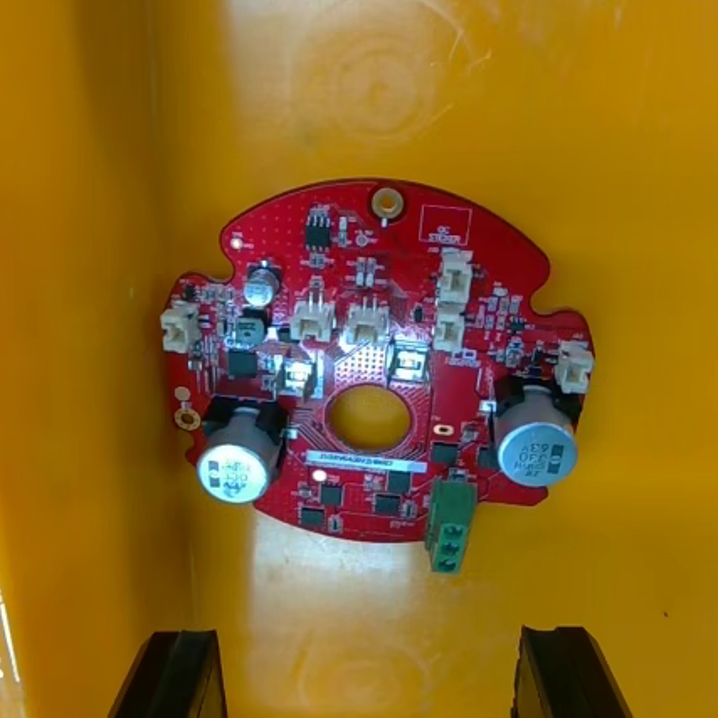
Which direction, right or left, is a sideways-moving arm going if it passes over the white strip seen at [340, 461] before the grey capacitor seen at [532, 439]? right
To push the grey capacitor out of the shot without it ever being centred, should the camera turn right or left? left
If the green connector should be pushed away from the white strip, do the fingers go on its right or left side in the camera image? left
